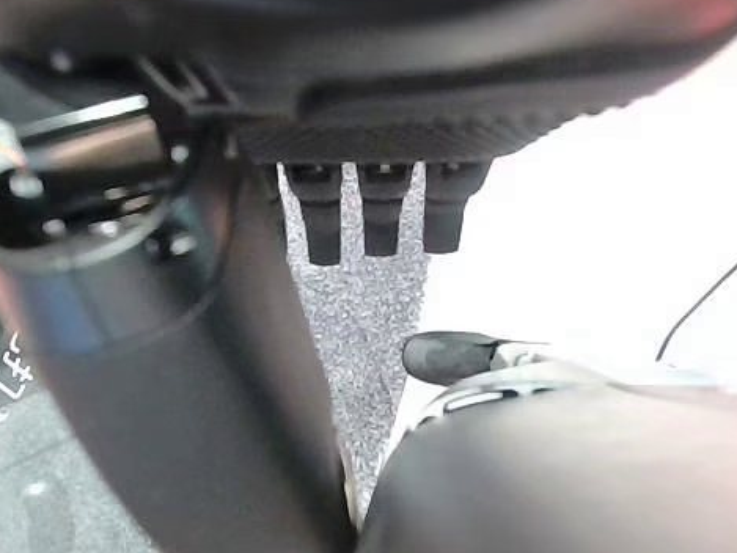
> Which one is farther, camera-wise: pixel (396, 153) or pixel (546, 60)?
A) pixel (396, 153) B) pixel (546, 60)
A
> Pixel (88, 65) to pixel (293, 286), how far?
A) 37.7 centimetres B) 8.2 centimetres C) 3.8 centimetres D) 17.6 centimetres
C
> Pixel (266, 168) is less than 5.6 centimetres from camera, true?
A) Yes B) No
B
> Along the viewing direction, how far away is pixel (293, 286)?
A) 11.4 centimetres B) 7.3 centimetres C) 4.7 centimetres
B
